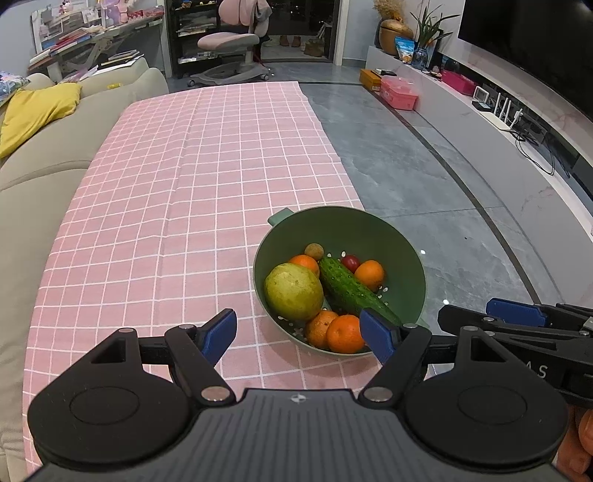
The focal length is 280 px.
Q: What distance is there between the pink chair seen at (229, 40) and the red fruit seen at (350, 262)?
[A] 1990 mm
[B] 5058 mm
[C] 3173 mm
[D] 1248 mm
A: [A] 1990 mm
Q: Compute the depth of the pink checked tablecloth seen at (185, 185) in camera coordinates.
[A] 287 mm
[B] 490 mm
[C] 835 mm
[D] 169 mm
A: [B] 490 mm
Q: What's the distance between the yellow-green pear seen at (292, 291) and the green colander bowl seen at (386, 237)?
[A] 231 mm
[B] 151 mm
A: [B] 151 mm
Q: Between the cucumber seen at (352, 289) and the pink checked tablecloth, what's the distance?
[A] 370 mm
[B] 264 mm
[C] 188 mm
[D] 519 mm
A: [A] 370 mm
Q: Which has the lower depth value, the red fruit or the pink chair?
[A] the red fruit
[B] the pink chair
A: [A] the red fruit
Q: Width across the yellow-green pear, please.
[A] 62 mm
[B] 164 mm
[C] 101 mm
[D] 267 mm
A: [A] 62 mm
